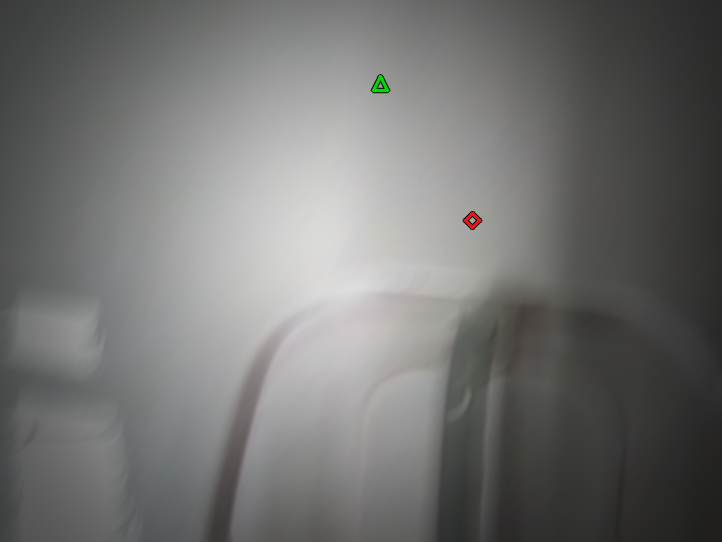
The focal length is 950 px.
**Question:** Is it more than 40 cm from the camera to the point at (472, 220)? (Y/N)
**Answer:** N

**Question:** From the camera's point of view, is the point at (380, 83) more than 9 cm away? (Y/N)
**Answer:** Y

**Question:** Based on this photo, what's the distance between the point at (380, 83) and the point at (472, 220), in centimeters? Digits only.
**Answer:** 3.5

